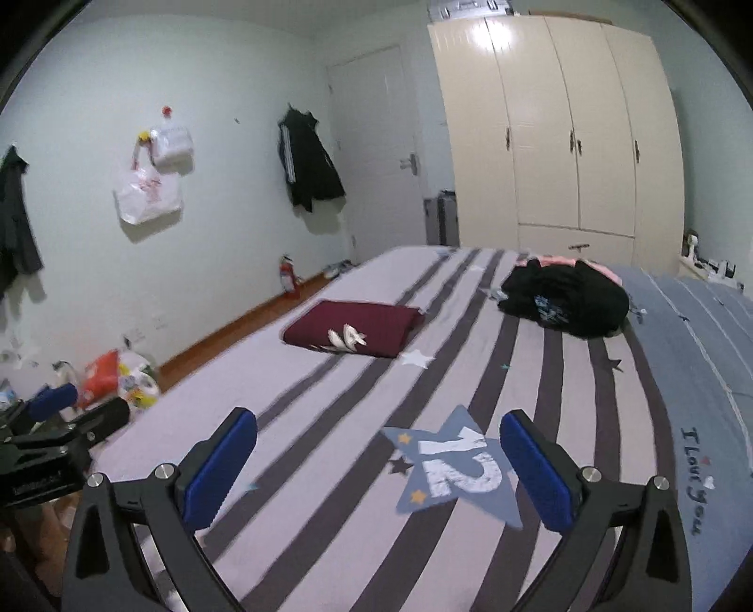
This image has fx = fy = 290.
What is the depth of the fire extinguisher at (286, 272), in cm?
240.1
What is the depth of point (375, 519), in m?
0.274
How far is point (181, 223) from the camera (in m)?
1.456
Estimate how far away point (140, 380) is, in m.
1.065
